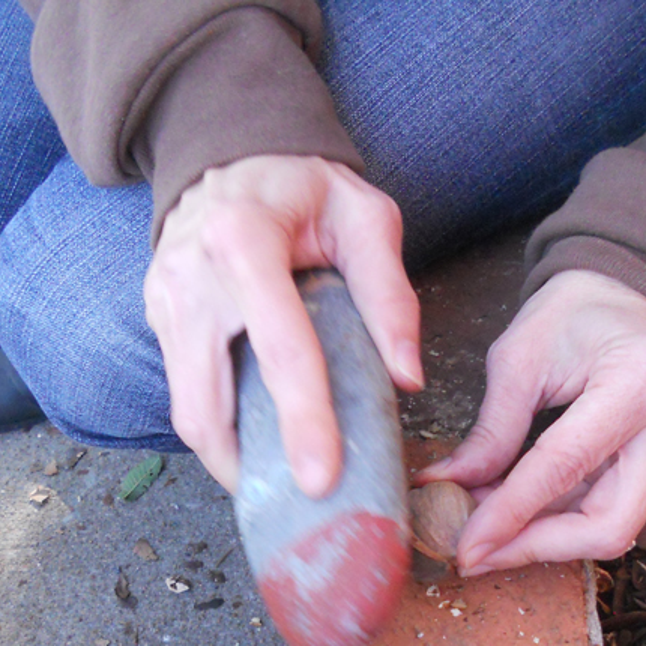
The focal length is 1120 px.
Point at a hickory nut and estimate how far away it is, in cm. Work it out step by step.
Location: (439, 519)
Opposite edges: (433, 558), (445, 482)
Apparent span = sqrt((445 - 433)**2 + (558 - 482)**2) = 77 px
True span ~ 2.7 cm
Depth = focal length * true span / apparent span = 1120 * 2.7 / 77 = 39.3 cm
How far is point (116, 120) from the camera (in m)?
0.40
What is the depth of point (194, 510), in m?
0.55
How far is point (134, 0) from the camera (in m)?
0.40
